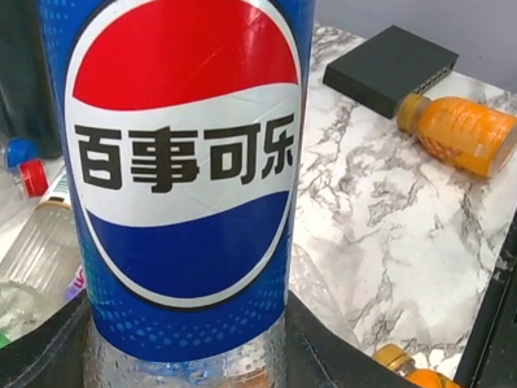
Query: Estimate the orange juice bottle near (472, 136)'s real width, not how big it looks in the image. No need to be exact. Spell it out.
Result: six centimetres
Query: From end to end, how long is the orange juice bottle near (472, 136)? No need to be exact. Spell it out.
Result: twelve centimetres
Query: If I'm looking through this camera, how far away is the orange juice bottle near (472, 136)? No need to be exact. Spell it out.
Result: fifty centimetres
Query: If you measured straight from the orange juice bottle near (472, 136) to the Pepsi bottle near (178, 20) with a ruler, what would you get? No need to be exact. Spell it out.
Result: fifty-one centimetres
